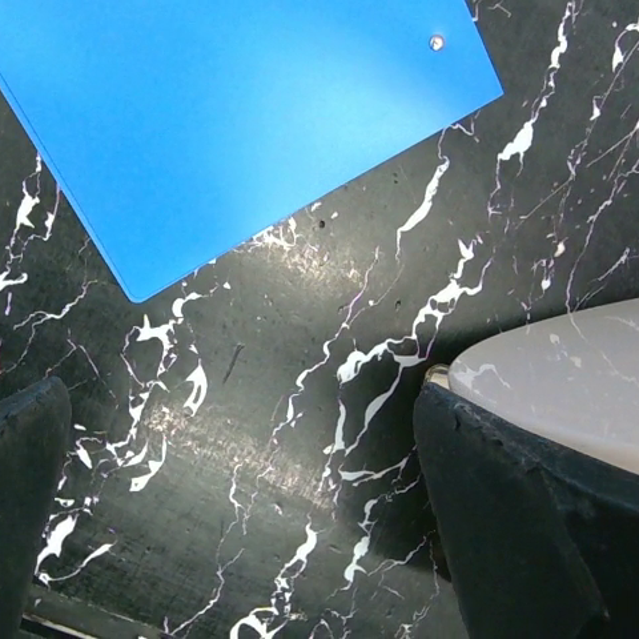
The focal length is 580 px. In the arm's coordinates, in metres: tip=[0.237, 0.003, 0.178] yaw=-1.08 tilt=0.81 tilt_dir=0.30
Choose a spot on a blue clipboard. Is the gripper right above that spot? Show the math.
Blue clipboard: at (207, 109)
Where the gripper would land: (186, 331)
Gap right in the image: about 0.012 m
Gap up in the image: about 0.115 m
Image right, in the arm's axes = (cos(yaw), sin(yaw)) = (cos(-1.08), sin(-1.08)) = (0.471, -0.882)
Image up, in the arm's axes = (-sin(yaw), cos(yaw)) = (0.882, 0.471)
Move = gap right * image right + gap up * image up = 0.012 * (0.471, -0.882) + 0.115 * (0.882, 0.471) = (0.107, 0.044) m
New position = tip + move = (0.237, 0.003) + (0.107, 0.044) = (0.344, 0.047) m
Distance to move = sqrt(0.107^2 + 0.044^2) = 0.116 m
Lined up (within 0.02 m)? 0.116 >= 0.02, so no
